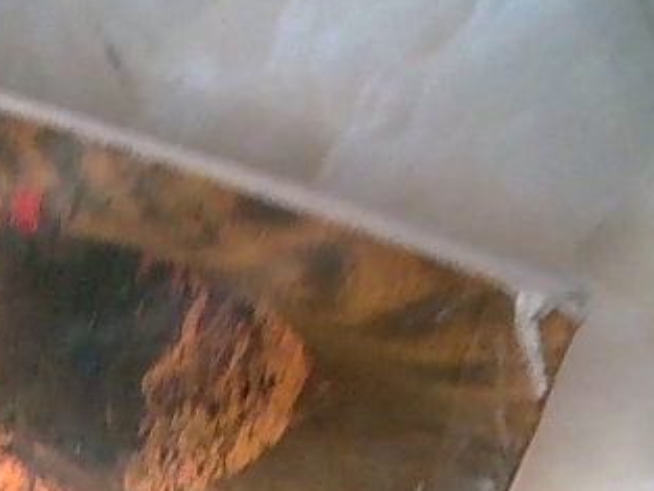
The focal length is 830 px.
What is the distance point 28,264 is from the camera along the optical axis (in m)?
0.106

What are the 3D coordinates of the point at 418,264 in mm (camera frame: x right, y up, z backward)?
(10, -2, -89)

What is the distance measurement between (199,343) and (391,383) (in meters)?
0.024

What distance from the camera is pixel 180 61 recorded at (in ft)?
0.455

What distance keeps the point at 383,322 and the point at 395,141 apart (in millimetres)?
42

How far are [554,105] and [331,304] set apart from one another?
4.6 cm

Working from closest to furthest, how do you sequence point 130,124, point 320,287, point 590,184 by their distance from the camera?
point 320,287, point 590,184, point 130,124

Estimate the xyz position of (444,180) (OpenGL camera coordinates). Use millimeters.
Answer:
(17, 9, -122)

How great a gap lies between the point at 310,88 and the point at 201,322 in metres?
0.048

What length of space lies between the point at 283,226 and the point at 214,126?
50 millimetres

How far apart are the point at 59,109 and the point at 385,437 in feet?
0.307

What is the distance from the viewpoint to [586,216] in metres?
0.115

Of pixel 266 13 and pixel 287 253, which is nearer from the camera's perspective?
pixel 287 253

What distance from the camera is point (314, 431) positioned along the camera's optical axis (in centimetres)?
9.5

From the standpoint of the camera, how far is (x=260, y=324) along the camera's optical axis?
0.311ft

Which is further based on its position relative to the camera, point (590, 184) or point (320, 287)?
point (590, 184)

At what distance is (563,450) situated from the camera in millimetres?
119

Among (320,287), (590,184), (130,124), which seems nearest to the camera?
(320,287)

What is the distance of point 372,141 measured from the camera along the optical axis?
12.6 cm

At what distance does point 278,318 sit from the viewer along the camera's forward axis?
94 millimetres

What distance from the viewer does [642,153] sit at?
4.38 inches

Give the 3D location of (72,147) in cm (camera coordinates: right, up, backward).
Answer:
(-3.1, 1.2, -10.0)
